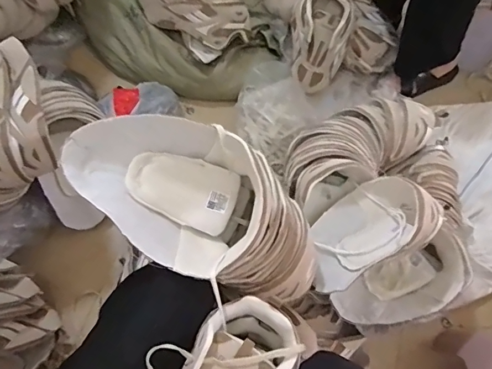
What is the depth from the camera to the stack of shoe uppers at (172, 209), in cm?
50.3
